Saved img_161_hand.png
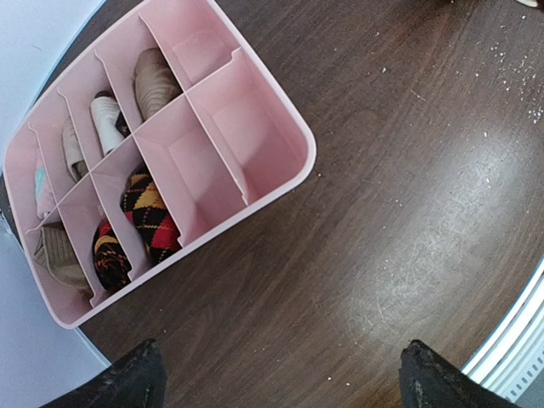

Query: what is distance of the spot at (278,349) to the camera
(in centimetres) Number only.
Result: 27.7
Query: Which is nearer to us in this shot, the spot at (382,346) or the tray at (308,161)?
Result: tray at (308,161)
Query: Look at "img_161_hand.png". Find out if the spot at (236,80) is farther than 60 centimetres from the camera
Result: no
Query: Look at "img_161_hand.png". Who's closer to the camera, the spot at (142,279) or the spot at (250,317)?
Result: spot at (142,279)
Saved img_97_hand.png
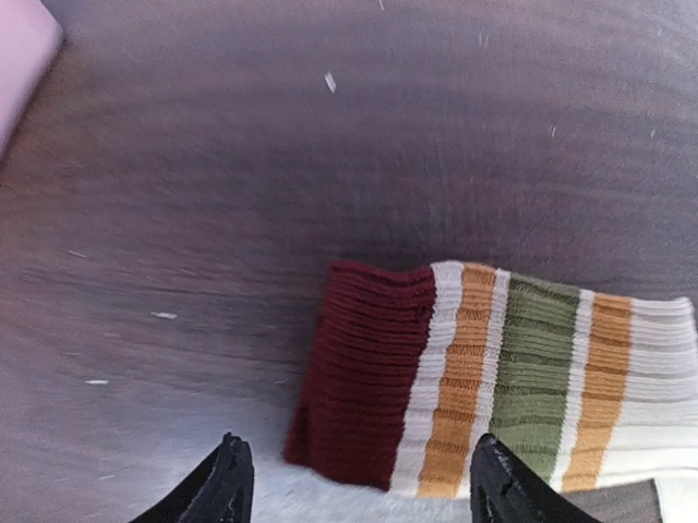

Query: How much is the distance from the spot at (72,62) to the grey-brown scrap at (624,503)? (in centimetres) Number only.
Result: 36.7
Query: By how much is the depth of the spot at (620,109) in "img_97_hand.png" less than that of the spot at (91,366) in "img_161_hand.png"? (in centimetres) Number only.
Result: 17.8
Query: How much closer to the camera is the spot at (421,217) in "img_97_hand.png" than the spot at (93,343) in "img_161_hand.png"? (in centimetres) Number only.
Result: 17.6
